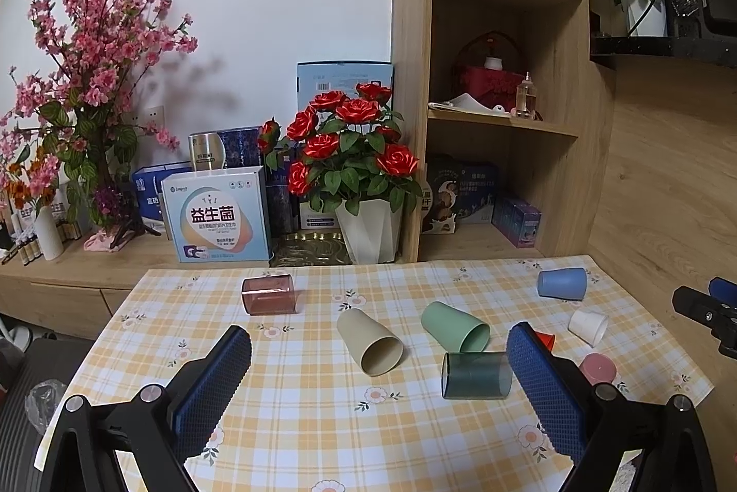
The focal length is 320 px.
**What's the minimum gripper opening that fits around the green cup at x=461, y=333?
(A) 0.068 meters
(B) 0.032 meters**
A

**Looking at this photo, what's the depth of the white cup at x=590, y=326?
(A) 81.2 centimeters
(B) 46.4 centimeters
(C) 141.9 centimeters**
B

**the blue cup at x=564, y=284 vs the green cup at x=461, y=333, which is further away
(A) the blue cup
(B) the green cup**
A

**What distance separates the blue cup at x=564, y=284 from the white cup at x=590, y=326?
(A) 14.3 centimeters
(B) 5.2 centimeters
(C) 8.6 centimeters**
A

